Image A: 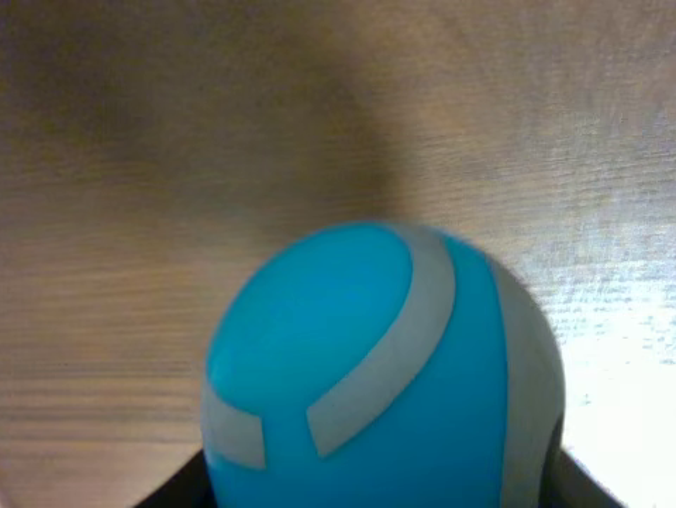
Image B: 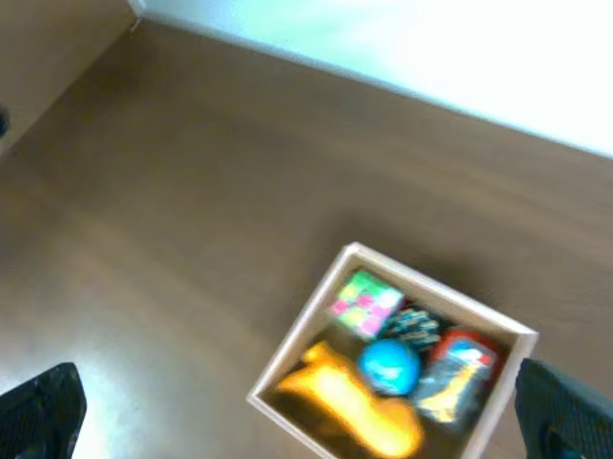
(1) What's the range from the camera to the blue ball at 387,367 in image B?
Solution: 42.8 cm
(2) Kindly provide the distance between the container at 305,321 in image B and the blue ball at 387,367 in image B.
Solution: 9.5 cm
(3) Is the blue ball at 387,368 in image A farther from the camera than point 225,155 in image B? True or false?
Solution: false
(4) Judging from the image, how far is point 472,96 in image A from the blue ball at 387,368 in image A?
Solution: 7.4 cm
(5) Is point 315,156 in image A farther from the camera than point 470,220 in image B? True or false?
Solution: false
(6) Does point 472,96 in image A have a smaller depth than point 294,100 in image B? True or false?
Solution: true
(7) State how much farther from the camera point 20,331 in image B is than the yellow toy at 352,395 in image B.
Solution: 20.1 cm
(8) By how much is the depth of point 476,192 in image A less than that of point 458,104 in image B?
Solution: 51.8 cm
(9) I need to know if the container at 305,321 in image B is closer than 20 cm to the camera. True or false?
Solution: false
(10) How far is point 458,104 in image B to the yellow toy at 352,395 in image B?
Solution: 44.8 cm
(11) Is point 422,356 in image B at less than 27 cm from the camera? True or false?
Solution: false
